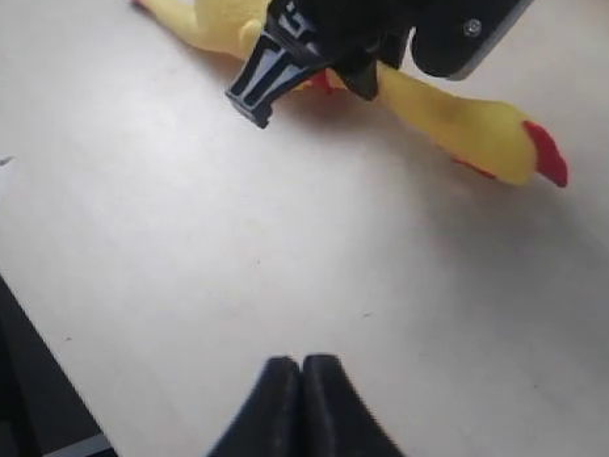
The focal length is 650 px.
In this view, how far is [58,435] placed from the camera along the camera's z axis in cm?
59.2

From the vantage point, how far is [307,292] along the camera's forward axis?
39.9 cm

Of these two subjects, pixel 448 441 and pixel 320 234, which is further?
pixel 320 234

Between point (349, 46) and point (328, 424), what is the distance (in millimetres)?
227

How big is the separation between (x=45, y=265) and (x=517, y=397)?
0.318m

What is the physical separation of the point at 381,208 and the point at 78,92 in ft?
0.855

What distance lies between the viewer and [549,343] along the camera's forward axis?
0.356 meters

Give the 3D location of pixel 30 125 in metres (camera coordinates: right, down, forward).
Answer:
(-0.211, -0.080, 0.502)

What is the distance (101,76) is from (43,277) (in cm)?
16.4

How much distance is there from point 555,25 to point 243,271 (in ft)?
0.856

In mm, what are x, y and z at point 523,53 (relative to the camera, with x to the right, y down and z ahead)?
(143, -115, 428)

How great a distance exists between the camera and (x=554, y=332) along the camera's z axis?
0.357m

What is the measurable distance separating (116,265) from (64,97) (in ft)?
0.510

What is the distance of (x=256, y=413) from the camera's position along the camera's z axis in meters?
0.093

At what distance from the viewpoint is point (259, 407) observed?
0.094 meters

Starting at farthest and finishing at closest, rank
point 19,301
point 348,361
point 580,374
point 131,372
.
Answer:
point 19,301 > point 131,372 > point 348,361 > point 580,374

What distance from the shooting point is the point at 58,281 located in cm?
44.3

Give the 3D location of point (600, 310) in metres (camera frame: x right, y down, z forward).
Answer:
(0.161, 0.045, 0.356)

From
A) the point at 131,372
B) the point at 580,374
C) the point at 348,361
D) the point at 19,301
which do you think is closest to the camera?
the point at 580,374

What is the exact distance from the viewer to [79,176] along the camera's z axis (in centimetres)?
47.3

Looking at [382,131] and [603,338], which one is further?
[382,131]

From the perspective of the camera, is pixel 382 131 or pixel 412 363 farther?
pixel 382 131

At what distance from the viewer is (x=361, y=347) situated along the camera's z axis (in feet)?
1.242
